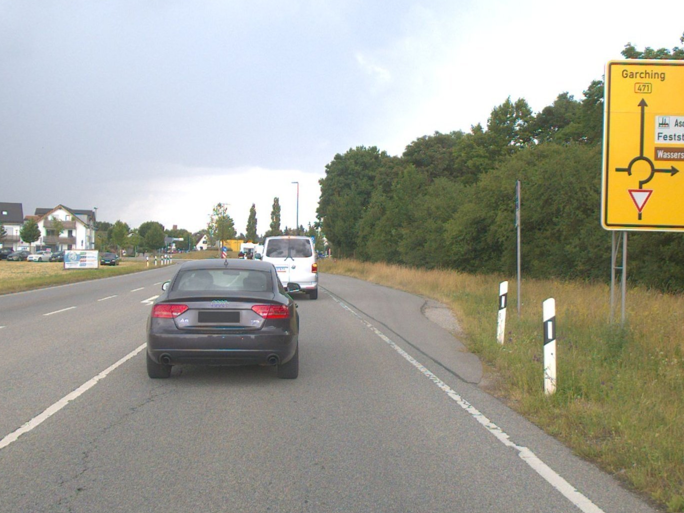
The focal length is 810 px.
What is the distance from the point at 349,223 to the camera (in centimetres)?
7983

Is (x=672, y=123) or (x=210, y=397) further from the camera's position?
(x=672, y=123)

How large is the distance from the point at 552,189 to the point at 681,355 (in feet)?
76.1

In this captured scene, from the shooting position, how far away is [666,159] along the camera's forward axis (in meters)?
14.7

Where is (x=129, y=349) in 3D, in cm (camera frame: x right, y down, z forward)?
(-328, 136, 1232)

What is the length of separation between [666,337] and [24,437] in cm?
934

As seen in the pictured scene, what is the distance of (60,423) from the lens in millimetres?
7048

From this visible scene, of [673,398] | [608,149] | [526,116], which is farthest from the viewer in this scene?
[526,116]

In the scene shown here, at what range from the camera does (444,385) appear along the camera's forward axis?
9.41 m

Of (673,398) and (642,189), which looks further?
(642,189)

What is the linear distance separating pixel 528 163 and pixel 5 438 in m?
37.5

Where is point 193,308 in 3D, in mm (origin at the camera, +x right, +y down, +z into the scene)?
(-1629, 540, 8839)

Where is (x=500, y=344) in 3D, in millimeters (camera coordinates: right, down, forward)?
(2454, 1295, 12694)

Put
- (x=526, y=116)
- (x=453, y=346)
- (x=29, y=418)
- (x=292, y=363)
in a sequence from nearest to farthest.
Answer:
(x=29, y=418)
(x=292, y=363)
(x=453, y=346)
(x=526, y=116)

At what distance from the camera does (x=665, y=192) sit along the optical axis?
14.7m

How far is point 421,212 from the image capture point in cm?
5698

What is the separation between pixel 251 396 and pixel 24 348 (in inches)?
224

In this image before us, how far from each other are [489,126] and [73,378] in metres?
55.7

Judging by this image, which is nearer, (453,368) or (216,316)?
(216,316)

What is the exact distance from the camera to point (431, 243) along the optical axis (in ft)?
165

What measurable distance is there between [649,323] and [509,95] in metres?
51.0

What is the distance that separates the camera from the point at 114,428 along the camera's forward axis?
6.97m

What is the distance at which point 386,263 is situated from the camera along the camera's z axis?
5519 cm
